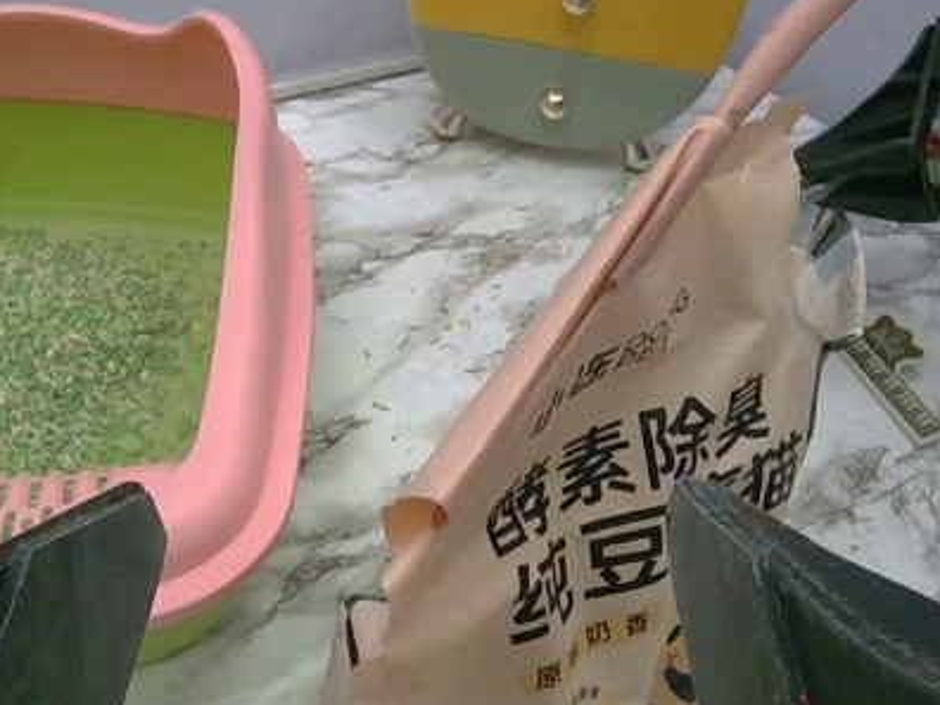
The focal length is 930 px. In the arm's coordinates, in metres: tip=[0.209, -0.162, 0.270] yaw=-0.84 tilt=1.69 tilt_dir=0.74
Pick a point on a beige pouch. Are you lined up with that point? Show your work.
Beige pouch: pixel (509, 675)
Going straight down, the gripper lands: below the image
Gap right in the image ≈ 0.036 m
Gap up in the image ≈ 0.032 m
Image right, in the arm's axes = (cos(yaw), sin(yaw)) = (cos(-0.84), sin(-0.84)) = (0.667, -0.745)
Image up, in the arm's axes = (-sin(yaw), cos(yaw)) = (0.745, 0.667)
Move = gap right · image right + gap up · image up = 0.036 · (0.667, -0.745) + 0.032 · (0.745, 0.667) = (0.048, -0.005) m
Goal = tip + move = (0.209, -0.162) + (0.048, -0.005) = (0.257, -0.167) m
Length of the move = √(0.048² + (-0.005)²) = 0.048 m
Lined up (within 0.02 m)? 0.048 ≥ 0.02, so no
